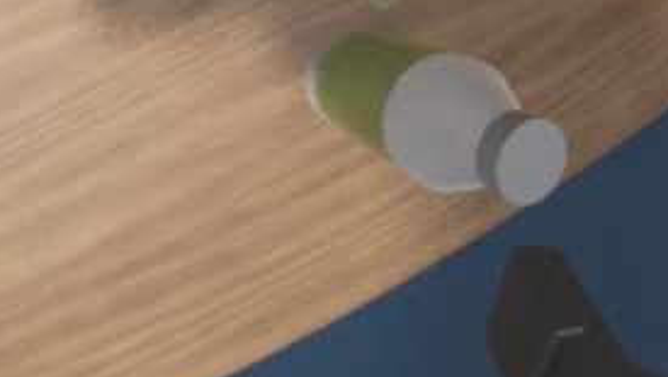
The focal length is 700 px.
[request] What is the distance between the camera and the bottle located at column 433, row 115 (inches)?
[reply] Looking through the camera, the bottle located at column 433, row 115 is about 9.9 in away.
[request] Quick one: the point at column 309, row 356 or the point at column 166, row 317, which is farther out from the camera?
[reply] Seen from the camera, of the point at column 166, row 317 and the point at column 309, row 356 the further one is the point at column 309, row 356.
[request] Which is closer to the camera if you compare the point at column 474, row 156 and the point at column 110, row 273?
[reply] Of the point at column 474, row 156 and the point at column 110, row 273, the lower depth value goes to the point at column 474, row 156.
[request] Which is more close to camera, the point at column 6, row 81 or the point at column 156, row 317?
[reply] Looking at the point at column 6, row 81 and the point at column 156, row 317, what sits nearer the lens is the point at column 6, row 81.
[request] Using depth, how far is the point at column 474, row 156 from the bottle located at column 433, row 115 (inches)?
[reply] The distance from the point at column 474, row 156 to the bottle located at column 433, row 115 is 0.9 in.
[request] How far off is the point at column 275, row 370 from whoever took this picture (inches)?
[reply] From the viewpoint of this photo, the point at column 275, row 370 is 48.7 in away.
